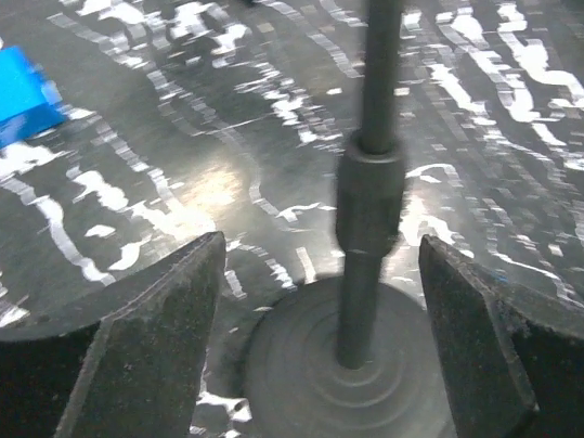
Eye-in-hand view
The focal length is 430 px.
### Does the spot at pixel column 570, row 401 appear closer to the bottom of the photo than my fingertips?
yes

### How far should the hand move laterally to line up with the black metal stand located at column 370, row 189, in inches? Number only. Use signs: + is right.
0.6

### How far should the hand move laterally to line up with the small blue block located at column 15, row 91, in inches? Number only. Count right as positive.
-5.9

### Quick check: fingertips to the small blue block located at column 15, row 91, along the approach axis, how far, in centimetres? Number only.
8.7

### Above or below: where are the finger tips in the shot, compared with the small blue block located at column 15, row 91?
below

